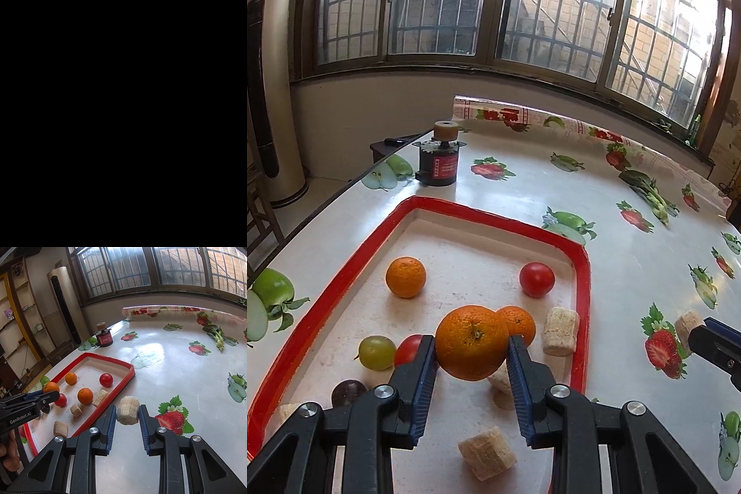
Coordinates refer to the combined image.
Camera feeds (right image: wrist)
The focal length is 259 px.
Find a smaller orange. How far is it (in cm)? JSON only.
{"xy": [517, 324], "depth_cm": 18.4}
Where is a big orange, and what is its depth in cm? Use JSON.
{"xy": [472, 342], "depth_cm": 10.8}
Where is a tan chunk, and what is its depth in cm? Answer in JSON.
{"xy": [499, 382], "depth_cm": 16.5}
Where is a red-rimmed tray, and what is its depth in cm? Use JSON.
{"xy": [584, 294], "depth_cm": 22.2}
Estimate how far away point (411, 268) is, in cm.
21.1
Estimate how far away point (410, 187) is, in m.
0.353
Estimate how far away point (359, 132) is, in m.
1.416
